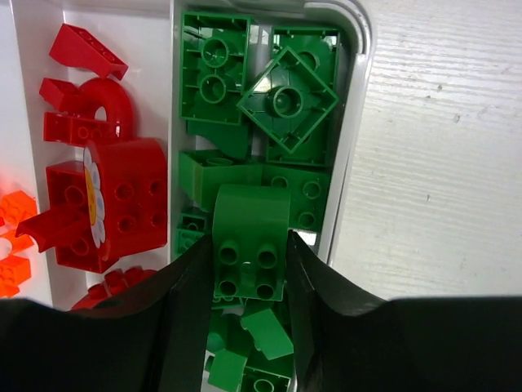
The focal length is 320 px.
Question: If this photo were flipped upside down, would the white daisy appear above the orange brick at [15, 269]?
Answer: no

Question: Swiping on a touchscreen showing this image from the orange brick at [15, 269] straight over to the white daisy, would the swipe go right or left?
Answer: right

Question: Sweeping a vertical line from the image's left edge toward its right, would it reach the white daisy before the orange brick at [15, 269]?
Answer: no

